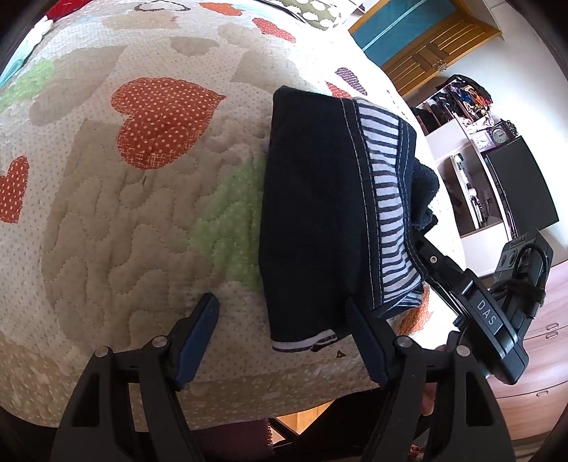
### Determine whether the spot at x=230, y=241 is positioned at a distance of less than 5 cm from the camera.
no

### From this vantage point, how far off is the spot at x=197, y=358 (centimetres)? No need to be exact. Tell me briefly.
The spot at x=197, y=358 sits 8 cm from the camera.

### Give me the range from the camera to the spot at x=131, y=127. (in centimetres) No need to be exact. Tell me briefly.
The camera depth at the spot at x=131, y=127 is 10 cm.

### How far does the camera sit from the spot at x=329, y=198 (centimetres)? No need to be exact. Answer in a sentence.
Measured from the camera, the spot at x=329, y=198 is 11 cm away.

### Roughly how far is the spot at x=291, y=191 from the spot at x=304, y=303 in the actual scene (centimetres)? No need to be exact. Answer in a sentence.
From the spot at x=291, y=191 to the spot at x=304, y=303 it is 6 cm.

